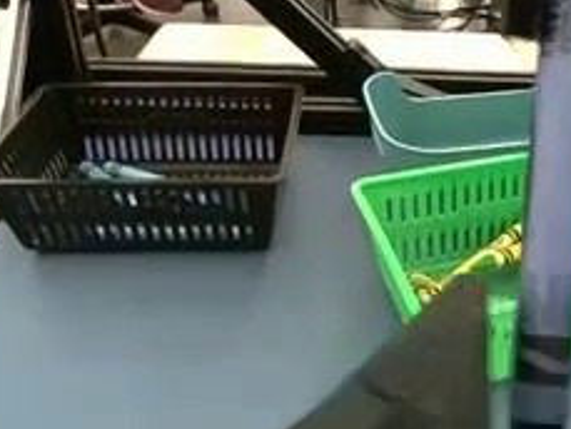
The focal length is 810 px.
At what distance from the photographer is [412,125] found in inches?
20.40

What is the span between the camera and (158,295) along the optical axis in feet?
1.440

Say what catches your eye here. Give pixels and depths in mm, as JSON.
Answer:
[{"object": "blue crayon", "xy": [554, 110], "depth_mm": 104}]

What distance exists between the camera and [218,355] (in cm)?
40.0

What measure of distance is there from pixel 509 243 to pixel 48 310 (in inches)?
9.12

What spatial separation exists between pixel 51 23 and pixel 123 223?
6.65 inches

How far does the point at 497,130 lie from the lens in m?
0.527

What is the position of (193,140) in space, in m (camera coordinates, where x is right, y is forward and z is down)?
(-0.054, 0.533, -0.046)

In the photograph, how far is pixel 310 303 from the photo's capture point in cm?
42.3

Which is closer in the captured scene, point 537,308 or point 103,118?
point 537,308

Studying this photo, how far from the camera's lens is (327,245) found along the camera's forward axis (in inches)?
18.19

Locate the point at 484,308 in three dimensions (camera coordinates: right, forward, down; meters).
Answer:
(0.024, 0.095, 0.011)

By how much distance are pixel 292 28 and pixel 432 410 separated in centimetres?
48.0

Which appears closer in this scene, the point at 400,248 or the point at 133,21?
the point at 400,248

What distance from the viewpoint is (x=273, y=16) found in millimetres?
526

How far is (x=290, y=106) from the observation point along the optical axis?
514 mm

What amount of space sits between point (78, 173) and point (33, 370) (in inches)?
6.21
